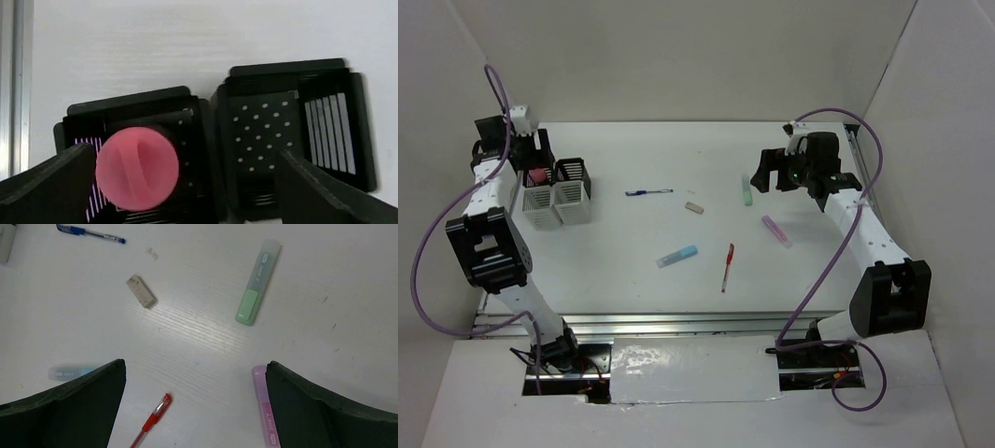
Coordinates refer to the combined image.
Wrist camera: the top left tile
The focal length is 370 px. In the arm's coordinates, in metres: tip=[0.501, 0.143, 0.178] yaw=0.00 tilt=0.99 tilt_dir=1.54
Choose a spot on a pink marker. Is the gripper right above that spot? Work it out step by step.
Pink marker: pixel (136, 168)
Going straight down, the gripper lands at: (182, 155)
Error right in the picture: about -0.021 m
Error up in the picture: about -0.006 m
Picture right, in the arm's axes = (cos(yaw), sin(yaw)) = (cos(0.00), sin(0.00)) = (1.000, 0.000)
Picture up, in the arm's axes = (-sin(yaw), cos(yaw)) = (0.000, 1.000)
Move = error right * picture right + error up * picture up = -0.021 * (1.000, 0.000) + (-0.006) * (0.000, 1.000) = (-0.021, -0.006) m
Target = tip + move = (0.501, 0.143) + (-0.021, -0.006) = (0.480, 0.137) m
Length of the move = sqrt((-0.021)^2 + (-0.006)^2) = 0.022 m
Lined up (within 0.02 m)? 0.022 >= 0.02, so no
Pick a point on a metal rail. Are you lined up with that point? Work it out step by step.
Metal rail: pixel (7, 26)
Going straight down, the gripper lands at: (182, 155)
Error right in the picture: about -0.158 m
Error up in the picture: about 0.113 m
Picture right, in the arm's axes = (cos(yaw), sin(yaw)) = (cos(0.00), sin(0.00)) = (1.000, 0.000)
Picture up, in the arm's axes = (-sin(yaw), cos(yaw)) = (0.000, 1.000)
Move = error right * picture right + error up * picture up = -0.158 * (1.000, 0.000) + 0.113 * (0.000, 1.000) = (-0.158, 0.113) m
Target = tip + move = (0.501, 0.143) + (-0.158, 0.113) = (0.343, 0.256) m
Length of the move = sqrt((-0.158)^2 + 0.113^2) = 0.194 m
Lined up (within 0.02 m)? 0.194 >= 0.02, so no
